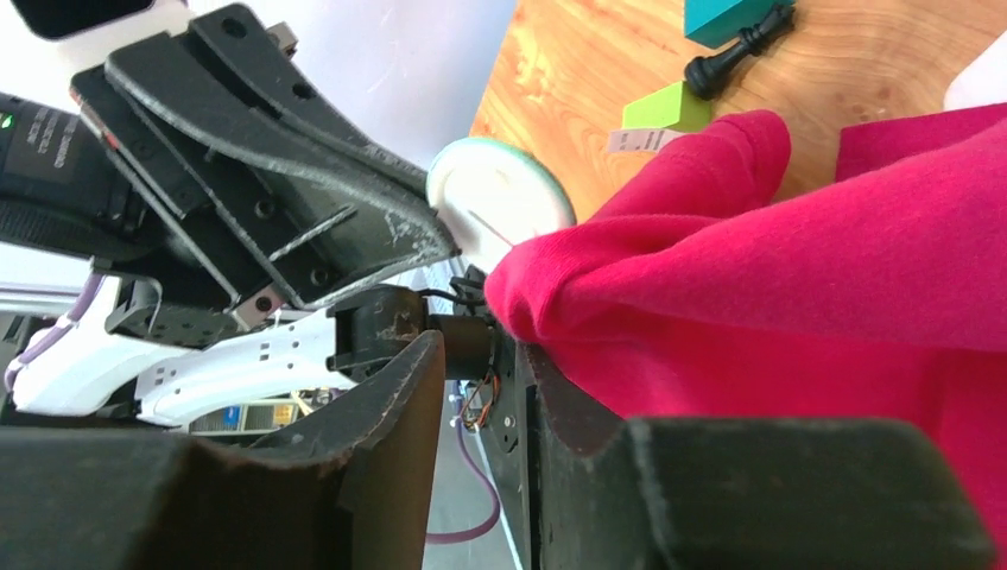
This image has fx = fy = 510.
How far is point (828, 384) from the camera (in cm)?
16.4
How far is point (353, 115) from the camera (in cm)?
63.1
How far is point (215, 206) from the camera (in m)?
0.176
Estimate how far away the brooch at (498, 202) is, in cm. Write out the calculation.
Physical span ≈ 2.9 cm
Endpoints: (462, 139), (521, 241)
Span in the image = √((521 − 462)² + (241 − 139)²) = 118 px
Distance = focal length × physical span ÷ span in the image = 510 × 2.9 ÷ 118 = 12.5 cm
